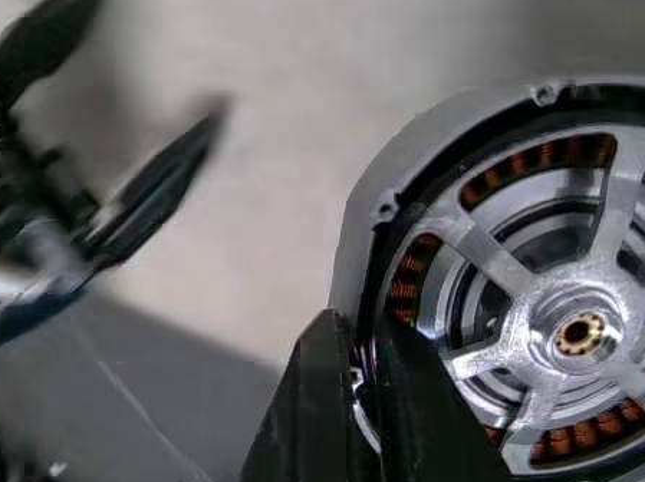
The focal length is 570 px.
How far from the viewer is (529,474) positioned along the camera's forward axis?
0.357 feet

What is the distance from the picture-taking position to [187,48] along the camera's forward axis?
0.761ft

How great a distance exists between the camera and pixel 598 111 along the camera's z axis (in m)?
0.089

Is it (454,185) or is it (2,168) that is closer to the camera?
(454,185)

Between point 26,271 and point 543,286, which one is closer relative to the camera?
point 543,286

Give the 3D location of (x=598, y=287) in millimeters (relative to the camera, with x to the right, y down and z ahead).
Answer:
(45, 8, 95)

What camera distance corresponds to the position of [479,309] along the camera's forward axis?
9.8 cm

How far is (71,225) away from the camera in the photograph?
0.727 ft

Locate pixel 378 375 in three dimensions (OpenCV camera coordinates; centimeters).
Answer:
(0.8, 1.9, 8.3)

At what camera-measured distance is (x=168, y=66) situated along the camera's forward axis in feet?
0.788

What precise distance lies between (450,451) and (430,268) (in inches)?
1.35

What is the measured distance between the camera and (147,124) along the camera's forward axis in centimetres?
25.9

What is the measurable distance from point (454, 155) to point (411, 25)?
0.113m

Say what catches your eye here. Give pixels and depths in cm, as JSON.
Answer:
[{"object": "spoked rotor", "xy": [568, 334], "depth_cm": 9.8}, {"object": "motor housing", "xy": [543, 320], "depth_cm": 9.5}]

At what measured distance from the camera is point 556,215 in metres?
0.094

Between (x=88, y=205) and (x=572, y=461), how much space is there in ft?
0.644

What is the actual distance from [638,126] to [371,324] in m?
0.050

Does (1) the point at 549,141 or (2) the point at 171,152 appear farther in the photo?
(2) the point at 171,152
